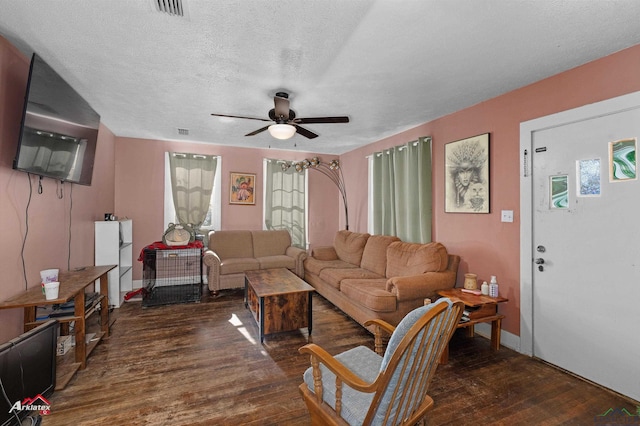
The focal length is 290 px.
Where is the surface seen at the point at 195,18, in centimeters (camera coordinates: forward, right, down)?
(181, -78, -122)

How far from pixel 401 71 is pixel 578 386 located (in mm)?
2888

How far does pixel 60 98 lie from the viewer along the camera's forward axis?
8.00ft

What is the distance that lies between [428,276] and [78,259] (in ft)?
12.8

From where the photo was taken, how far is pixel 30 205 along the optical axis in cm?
238

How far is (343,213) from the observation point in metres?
6.13

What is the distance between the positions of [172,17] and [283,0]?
0.73 metres

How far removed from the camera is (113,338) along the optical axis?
299cm

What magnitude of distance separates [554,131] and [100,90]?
4342 millimetres

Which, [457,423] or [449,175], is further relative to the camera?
[449,175]

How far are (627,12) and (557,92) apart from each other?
2.74 feet

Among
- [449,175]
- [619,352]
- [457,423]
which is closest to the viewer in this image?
[457,423]

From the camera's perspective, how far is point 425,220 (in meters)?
3.85

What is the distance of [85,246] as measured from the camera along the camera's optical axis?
3467 mm

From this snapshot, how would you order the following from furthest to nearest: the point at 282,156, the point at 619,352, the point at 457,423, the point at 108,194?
the point at 282,156, the point at 108,194, the point at 619,352, the point at 457,423

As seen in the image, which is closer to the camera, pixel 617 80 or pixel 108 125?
pixel 617 80

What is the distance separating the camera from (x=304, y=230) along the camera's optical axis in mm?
5918

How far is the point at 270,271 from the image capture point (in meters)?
3.91

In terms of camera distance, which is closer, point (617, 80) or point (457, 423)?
point (457, 423)

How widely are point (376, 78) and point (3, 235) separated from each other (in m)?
3.12

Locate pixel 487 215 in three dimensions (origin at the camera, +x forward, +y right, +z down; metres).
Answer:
(3.11, 1.80, 0.03)

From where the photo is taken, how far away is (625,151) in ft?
7.00

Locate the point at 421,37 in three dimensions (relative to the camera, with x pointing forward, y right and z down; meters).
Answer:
(1.98, 0.70, -1.20)
